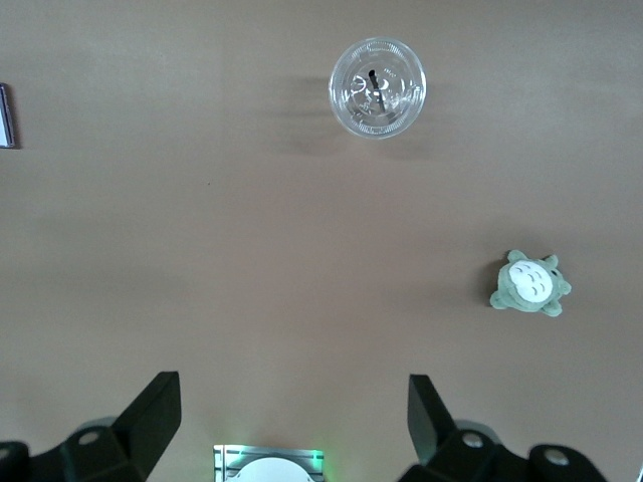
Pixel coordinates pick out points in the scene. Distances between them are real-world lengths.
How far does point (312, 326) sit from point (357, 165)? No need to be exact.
263 millimeters
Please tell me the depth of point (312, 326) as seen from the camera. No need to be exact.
623 millimeters
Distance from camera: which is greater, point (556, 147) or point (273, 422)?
point (273, 422)
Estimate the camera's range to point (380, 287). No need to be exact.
604 millimeters
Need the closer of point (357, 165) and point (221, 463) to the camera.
point (357, 165)
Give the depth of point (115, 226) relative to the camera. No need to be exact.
581 millimeters
